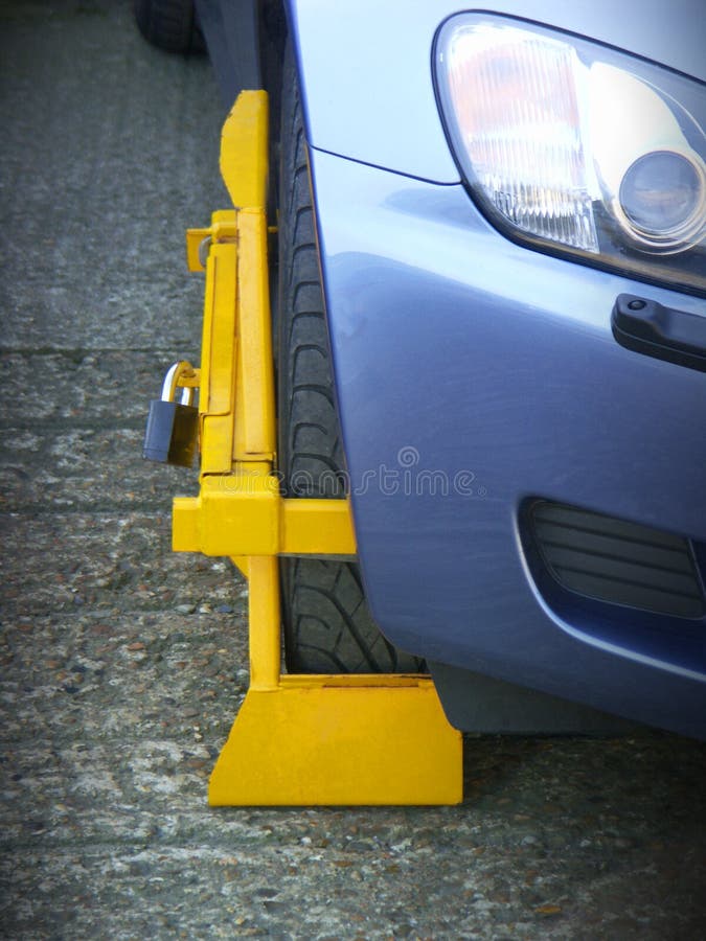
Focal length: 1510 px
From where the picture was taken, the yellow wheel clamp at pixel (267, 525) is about 121.8 cm away.
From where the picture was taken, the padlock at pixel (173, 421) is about 138.5 cm away.
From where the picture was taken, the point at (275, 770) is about 131.2 cm away.
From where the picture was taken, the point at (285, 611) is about 133.1 cm away.
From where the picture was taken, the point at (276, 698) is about 130.2 cm away.
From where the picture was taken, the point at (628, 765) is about 138.7 cm away.
